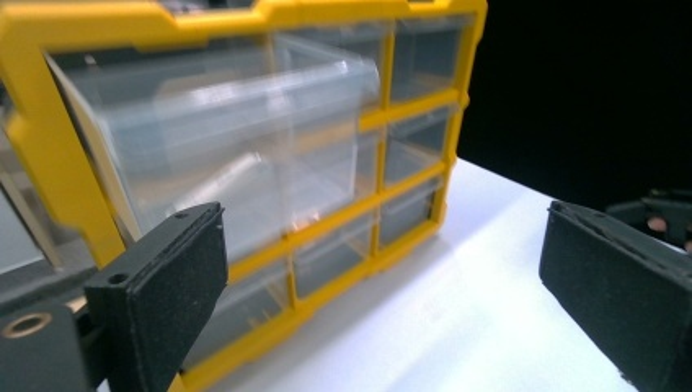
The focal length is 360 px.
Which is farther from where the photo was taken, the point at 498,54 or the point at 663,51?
the point at 498,54

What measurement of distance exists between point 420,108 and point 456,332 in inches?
9.74

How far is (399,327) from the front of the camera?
39.2 centimetres

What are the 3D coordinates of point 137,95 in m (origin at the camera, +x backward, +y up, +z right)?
(-0.171, 0.049, -0.101)

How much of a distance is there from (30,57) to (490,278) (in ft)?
1.553

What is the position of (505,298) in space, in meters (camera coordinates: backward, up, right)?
(-0.430, -0.124, 0.193)

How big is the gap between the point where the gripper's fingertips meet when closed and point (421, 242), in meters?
0.412

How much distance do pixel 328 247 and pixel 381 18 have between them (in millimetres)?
213

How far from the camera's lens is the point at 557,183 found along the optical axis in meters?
1.157

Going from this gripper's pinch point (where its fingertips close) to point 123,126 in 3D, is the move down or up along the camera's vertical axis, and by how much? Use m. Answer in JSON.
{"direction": "up", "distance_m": 0.029}

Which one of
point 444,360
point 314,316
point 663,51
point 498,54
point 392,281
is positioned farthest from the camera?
point 498,54

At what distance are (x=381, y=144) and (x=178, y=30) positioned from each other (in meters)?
0.215

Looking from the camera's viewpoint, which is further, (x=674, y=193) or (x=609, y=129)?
(x=609, y=129)

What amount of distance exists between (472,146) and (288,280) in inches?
46.23

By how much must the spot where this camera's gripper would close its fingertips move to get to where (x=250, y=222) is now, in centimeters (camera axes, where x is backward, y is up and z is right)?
(-6.6, -0.6, -5.8)

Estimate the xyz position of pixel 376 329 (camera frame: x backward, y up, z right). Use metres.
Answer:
(-0.389, -0.146, 0.033)

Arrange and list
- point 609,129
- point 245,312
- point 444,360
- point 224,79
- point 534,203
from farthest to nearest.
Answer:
point 609,129
point 534,203
point 444,360
point 245,312
point 224,79

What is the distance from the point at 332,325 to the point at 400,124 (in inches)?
9.04

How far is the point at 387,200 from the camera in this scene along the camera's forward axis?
1.338 ft

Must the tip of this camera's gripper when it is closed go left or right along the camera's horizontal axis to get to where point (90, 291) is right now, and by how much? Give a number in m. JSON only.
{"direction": "left", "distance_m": 0.053}

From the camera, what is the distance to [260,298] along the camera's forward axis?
340 millimetres

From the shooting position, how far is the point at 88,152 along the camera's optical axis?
7.14 inches

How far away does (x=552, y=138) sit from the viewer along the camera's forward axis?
1.120 meters

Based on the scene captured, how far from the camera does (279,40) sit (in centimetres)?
22.4

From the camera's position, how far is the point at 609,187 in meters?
1.050

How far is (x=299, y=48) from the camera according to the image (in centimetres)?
20.9

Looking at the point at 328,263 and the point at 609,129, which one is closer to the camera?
the point at 328,263
